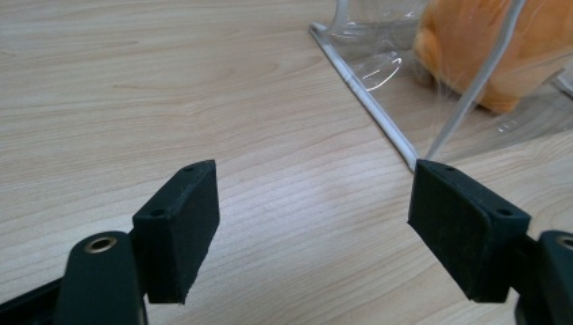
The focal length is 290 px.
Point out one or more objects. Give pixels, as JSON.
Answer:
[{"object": "orange plush ball", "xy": [487, 46]}]

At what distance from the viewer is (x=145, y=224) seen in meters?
0.065

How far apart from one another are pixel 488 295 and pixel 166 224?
79mm

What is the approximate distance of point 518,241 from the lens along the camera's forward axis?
66mm

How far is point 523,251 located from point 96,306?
87mm

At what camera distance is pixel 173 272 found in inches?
2.72

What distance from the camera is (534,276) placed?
0.203 feet

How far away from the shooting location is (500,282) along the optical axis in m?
0.070

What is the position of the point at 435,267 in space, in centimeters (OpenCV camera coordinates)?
(10.5, 7.4, 20.5)

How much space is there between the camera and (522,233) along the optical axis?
66 millimetres

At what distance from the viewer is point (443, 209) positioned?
8.3 centimetres

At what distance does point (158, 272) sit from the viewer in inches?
2.71

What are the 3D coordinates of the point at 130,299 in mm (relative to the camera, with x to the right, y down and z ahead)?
(-26, 23, 48)

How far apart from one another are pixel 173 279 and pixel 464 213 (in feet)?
0.243

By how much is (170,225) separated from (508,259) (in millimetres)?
78
